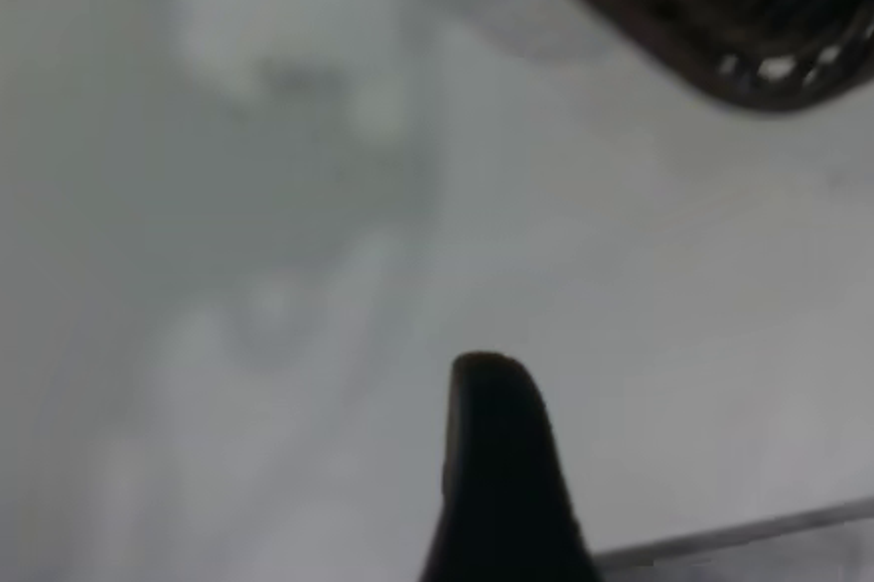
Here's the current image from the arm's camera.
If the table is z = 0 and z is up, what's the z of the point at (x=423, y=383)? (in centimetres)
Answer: 0 centimeters
